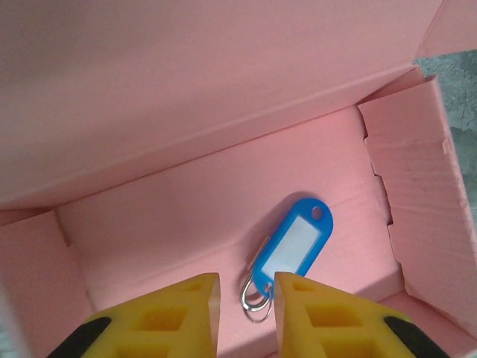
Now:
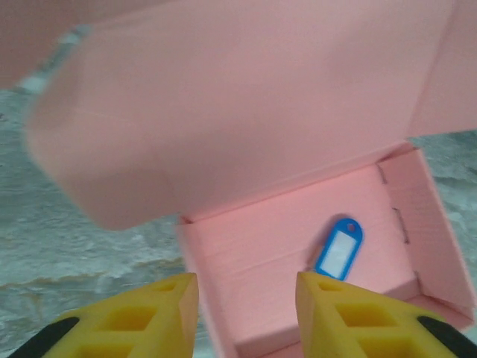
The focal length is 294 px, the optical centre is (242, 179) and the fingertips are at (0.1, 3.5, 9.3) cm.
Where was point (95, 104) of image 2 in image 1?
out of view
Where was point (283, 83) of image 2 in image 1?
out of view
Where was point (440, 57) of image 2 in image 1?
out of view
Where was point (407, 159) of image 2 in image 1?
[410, 97]
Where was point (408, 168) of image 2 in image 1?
[409, 113]
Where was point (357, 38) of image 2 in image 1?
out of view
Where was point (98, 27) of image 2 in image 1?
out of view
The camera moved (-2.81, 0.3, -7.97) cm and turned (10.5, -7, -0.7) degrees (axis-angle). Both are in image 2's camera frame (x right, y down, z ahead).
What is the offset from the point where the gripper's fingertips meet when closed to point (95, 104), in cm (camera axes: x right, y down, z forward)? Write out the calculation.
Same point in image 1: out of view, so can't triangulate
Depth ~ 10.1 cm
Right of the camera = (x - centre x) * depth / focal length = (95 - 242) * 10.1 / 294 = -5.0 cm
Down from the camera = (y - centre y) * depth / focal length = (104 - 179) * 10.1 / 294 = -2.6 cm
Offset = (right, down, depth) - fingertips = (-5.0, -2.6, 10.1) - (0.1, 3.5, 9.3) = (-5.1, -6.1, 0.8) cm
Would the fingertips close on that exact spot? no
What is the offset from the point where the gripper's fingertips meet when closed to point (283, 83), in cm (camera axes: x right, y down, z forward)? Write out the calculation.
Same point in image 1: out of view, so can't triangulate
Depth ~ 12.1 cm
Right of the camera = (x - centre x) * depth / focal length = (283 - 242) * 12.1 / 294 = 1.7 cm
Down from the camera = (y - centre y) * depth / focal length = (83 - 179) * 12.1 / 294 = -4.0 cm
Offset = (right, down, depth) - fingertips = (1.7, -4.0, 12.1) - (0.1, 3.5, 9.3) = (1.6, -7.5, 2.8) cm
Would the fingertips close on that exact spot? no
